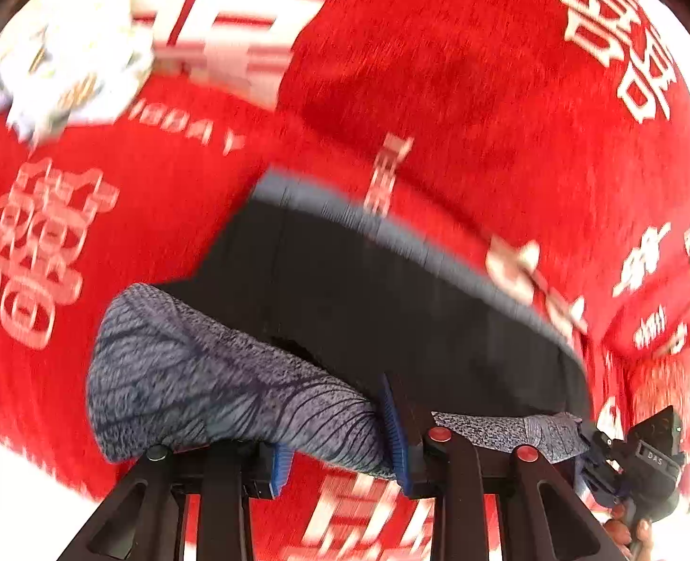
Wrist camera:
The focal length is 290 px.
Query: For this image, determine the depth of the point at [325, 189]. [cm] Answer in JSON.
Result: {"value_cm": 31}
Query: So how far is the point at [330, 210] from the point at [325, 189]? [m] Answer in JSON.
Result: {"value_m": 0.03}
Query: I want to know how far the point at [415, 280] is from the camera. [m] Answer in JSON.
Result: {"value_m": 0.30}
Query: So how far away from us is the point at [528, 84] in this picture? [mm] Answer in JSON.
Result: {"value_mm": 235}
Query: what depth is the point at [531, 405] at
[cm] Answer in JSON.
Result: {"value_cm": 31}
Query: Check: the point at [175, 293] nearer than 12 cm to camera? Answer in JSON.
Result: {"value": false}
